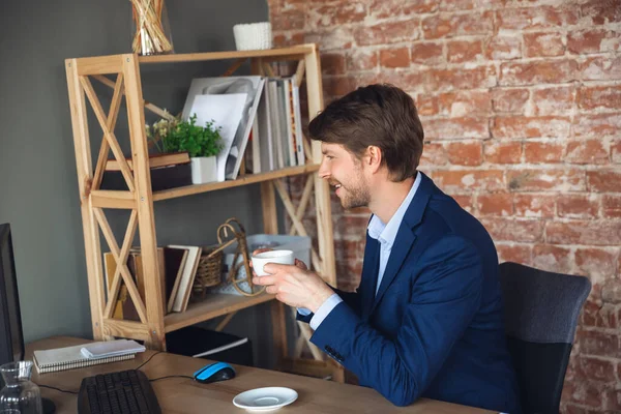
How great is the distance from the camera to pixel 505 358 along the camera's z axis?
6.07ft

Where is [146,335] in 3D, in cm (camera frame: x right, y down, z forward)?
(-49, 39, 237)

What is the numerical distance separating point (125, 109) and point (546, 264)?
1557mm

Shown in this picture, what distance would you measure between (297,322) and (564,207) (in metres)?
1.24

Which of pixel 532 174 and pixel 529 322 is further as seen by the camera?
pixel 532 174

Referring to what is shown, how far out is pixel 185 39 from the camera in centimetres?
293

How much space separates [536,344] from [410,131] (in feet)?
1.92

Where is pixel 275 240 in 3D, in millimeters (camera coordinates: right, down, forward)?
(-135, 131, 3064)

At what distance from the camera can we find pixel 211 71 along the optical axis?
3.06m

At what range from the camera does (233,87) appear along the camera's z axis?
2779 mm

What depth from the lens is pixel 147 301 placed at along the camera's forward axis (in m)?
2.37

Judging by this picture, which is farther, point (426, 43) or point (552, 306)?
point (426, 43)

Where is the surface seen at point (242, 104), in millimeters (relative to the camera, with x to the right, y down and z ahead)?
(-228, -347, 2654)

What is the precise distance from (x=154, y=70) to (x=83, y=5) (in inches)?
14.0

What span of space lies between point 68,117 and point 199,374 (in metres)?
1.02

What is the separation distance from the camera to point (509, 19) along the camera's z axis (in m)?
2.73

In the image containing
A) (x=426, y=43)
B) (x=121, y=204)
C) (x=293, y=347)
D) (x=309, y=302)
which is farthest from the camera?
(x=293, y=347)

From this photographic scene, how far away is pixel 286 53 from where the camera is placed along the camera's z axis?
2.88 m

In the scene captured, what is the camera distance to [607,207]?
262 cm

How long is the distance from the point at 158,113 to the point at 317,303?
1.23 m

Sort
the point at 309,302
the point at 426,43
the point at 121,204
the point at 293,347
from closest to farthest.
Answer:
the point at 309,302
the point at 121,204
the point at 426,43
the point at 293,347

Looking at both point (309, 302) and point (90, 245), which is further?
point (90, 245)

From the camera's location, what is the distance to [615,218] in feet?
8.55
